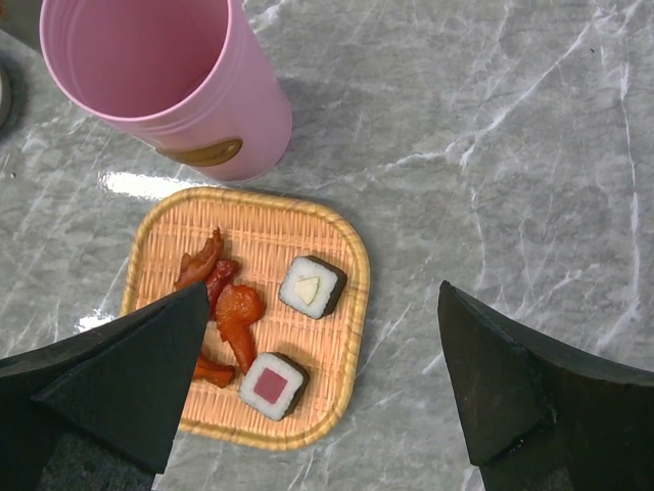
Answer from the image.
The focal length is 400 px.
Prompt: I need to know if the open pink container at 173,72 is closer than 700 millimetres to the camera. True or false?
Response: True

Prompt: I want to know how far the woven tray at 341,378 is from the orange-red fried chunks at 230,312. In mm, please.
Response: 104 millimetres

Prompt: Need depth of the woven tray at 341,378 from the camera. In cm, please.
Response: 31.4 centimetres

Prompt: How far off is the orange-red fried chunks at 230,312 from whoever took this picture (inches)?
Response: 12.8 inches

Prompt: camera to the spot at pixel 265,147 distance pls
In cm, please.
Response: 30.8 centimetres

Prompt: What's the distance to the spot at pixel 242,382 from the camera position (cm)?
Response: 31.0 centimetres

